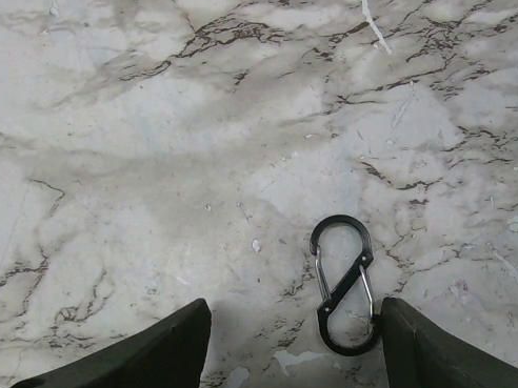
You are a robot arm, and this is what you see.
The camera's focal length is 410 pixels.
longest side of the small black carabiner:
5.3 centimeters
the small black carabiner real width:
1.8 centimeters
